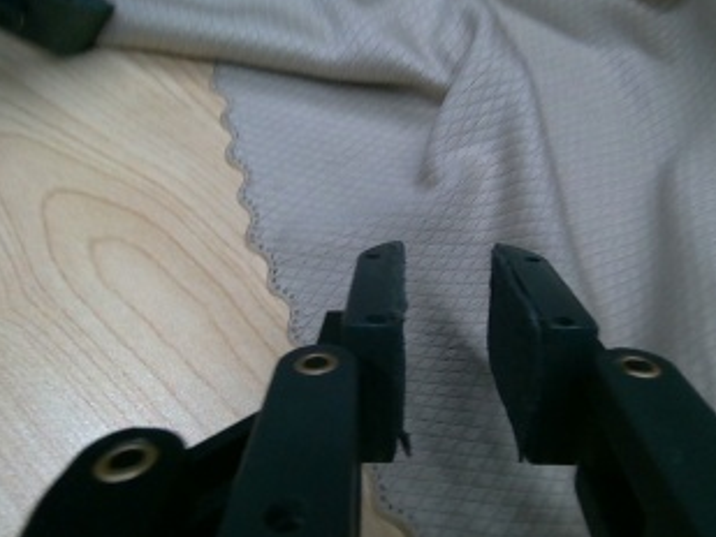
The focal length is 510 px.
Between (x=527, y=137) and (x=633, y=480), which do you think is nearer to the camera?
(x=633, y=480)

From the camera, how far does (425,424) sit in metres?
0.110

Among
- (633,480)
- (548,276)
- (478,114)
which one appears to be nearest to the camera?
(633,480)

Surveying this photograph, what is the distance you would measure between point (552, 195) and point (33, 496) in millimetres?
139

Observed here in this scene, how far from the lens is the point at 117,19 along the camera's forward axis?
0.539 ft

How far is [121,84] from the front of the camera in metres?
0.161

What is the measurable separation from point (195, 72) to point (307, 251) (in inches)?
2.91

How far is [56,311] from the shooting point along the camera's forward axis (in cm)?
12.8

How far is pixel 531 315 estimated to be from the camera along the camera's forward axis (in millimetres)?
72

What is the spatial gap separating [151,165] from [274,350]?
66 mm

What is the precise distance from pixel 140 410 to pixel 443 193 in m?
0.090

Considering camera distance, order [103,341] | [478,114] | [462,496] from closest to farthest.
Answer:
[462,496] < [103,341] < [478,114]

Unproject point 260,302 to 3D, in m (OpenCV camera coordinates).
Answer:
(-0.023, 0.008, 0.125)

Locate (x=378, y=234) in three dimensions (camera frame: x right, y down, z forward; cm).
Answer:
(0.6, -0.9, 13.1)

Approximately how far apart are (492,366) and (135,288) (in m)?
0.089

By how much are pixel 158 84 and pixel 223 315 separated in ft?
0.267

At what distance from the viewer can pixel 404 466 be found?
0.348 ft

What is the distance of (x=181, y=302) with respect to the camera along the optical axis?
127mm

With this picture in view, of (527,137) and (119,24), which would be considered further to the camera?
(119,24)

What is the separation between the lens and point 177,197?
0.140 meters

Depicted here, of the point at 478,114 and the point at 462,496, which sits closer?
the point at 462,496

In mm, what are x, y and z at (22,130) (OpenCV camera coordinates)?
(-96, -40, 154)

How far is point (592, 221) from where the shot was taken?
0.129m
